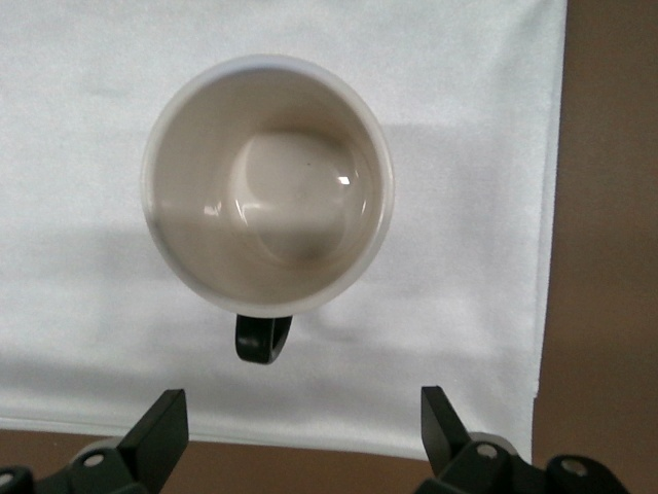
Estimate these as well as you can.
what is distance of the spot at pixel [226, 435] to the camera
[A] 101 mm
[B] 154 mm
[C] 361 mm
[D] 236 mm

D

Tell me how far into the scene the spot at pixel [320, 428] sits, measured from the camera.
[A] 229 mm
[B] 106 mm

A

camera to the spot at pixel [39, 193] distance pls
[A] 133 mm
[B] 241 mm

B

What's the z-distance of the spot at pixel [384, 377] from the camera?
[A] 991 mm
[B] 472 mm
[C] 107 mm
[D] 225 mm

D

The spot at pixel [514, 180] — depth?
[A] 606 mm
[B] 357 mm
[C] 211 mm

C

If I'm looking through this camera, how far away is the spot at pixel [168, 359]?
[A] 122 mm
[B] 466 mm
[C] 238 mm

C

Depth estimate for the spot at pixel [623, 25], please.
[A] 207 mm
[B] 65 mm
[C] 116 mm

A

